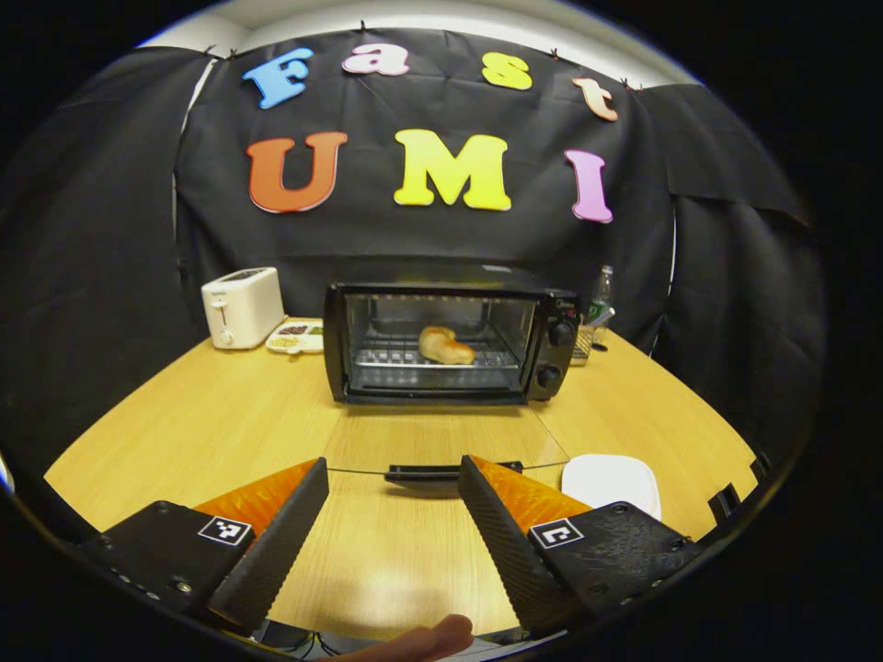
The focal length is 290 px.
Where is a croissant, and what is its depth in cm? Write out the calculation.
Location: (443, 350)
Endpoints: (419, 337), (474, 355)
Size in the image = √((474 - 419)² + (355 - 337)²) = 58 px
Actual size ≈ 7.9 cm
Distance from the camera = focal length · actual size / size in the image = 290 · 7.9 / 58 = 39.5 cm
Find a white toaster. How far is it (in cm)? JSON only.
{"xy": [243, 295], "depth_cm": 49.3}
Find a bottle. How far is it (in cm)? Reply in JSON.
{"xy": [594, 325], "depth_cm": 47.3}
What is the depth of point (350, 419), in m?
0.362
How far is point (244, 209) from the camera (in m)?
0.700
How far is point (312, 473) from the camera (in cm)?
12.3
